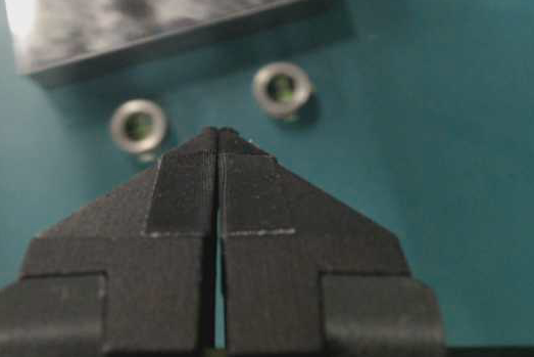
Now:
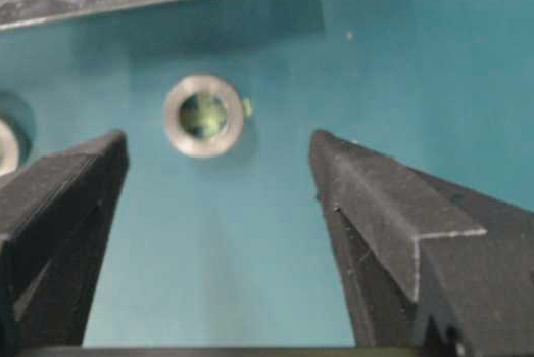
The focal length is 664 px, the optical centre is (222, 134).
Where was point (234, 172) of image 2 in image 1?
[308, 130]
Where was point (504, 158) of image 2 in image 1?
[498, 102]
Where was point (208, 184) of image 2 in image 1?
[292, 140]
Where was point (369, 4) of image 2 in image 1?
[384, 16]
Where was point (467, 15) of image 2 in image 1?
[450, 15]
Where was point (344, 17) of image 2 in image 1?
[369, 26]
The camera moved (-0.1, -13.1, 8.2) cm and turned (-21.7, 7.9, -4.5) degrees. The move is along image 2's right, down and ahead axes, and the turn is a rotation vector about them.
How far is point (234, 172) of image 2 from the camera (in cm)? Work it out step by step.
In image 1: (308, 130)
Lens distortion: small
With the camera's turn undone = (308, 130) rotated by (21.7, -7.9, 4.5) degrees = (228, -130)
Shift in y = -130 - 172 = -302 px
Pixels from centre = -130 - 134 = -264 px
Depth = (focal length * move down - pixels from centre * move ahead) / shift = (664 * (-13.1) - (-264) * 8.2) / (-302) = (-8698.4 - (-2164.8)) / (-302) = -6533.6 / (-302) = 21.6 cm
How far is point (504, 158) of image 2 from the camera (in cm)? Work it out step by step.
In image 1: (498, 102)
Lens distortion: small
With the camera's turn undone = (498, 102) rotated by (21.7, -7.9, 4.5) degrees = (426, -139)
Shift in y = -139 - 158 = -297 px
Pixels from centre = -139 - 134 = -273 px
Depth = (focal length * move down - pixels from centre * move ahead) / shift = (664 * (-13.1) - (-273) * 8.2) / (-297) = (-8698.4 - (-2238.6)) / (-297) = -6459.8 / (-297) = 21.8 cm
